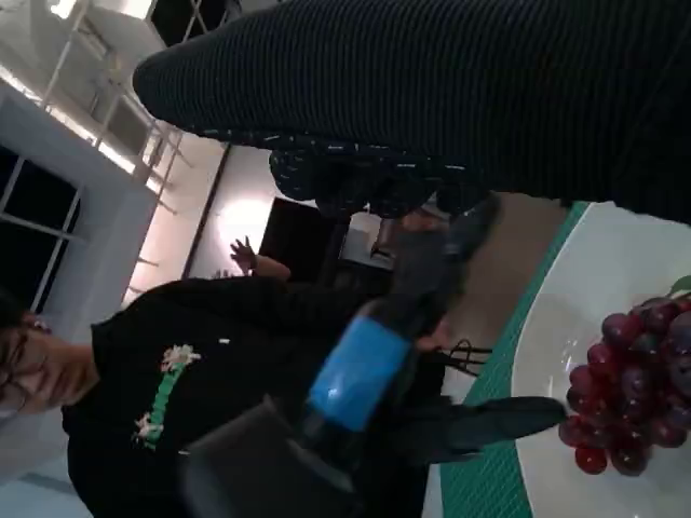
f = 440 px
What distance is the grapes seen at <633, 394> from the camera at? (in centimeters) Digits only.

20.6

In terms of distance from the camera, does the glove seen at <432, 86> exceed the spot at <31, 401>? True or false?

False

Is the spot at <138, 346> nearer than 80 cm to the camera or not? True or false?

True

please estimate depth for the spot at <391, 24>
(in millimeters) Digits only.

78

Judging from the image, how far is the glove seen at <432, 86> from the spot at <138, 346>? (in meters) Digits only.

0.652

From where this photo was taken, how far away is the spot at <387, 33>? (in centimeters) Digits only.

7.7

